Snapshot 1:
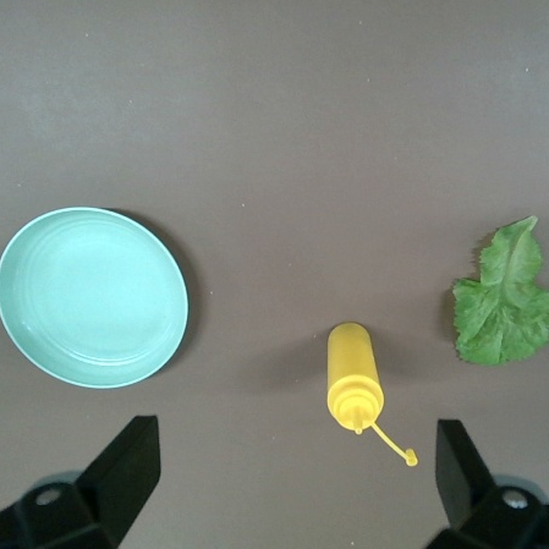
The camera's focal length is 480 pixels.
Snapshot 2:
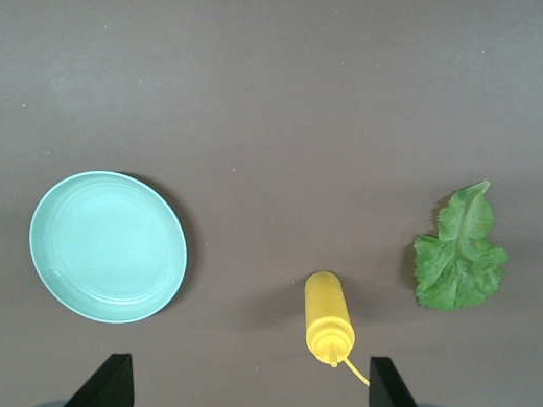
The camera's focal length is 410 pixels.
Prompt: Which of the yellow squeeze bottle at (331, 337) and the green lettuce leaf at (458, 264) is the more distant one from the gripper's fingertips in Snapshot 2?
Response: The green lettuce leaf

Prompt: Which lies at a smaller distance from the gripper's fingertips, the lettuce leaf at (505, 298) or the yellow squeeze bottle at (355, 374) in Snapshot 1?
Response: The yellow squeeze bottle

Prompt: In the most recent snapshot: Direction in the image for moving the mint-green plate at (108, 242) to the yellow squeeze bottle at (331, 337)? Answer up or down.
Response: Down

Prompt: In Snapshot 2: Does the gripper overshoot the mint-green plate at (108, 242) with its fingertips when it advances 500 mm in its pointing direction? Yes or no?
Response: Yes

